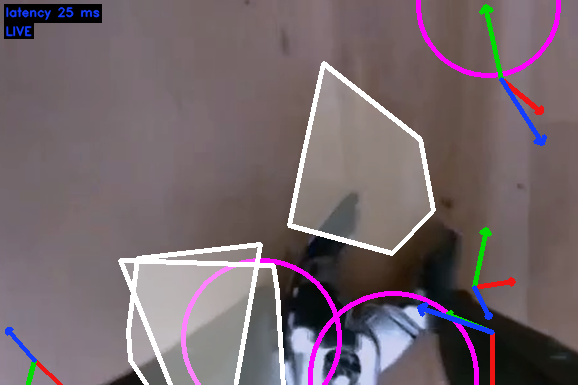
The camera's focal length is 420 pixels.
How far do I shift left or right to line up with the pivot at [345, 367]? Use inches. I'd say 0.2 inches to the left.
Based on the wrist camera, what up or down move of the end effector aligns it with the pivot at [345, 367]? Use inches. Estimate: 0.4 inches down.
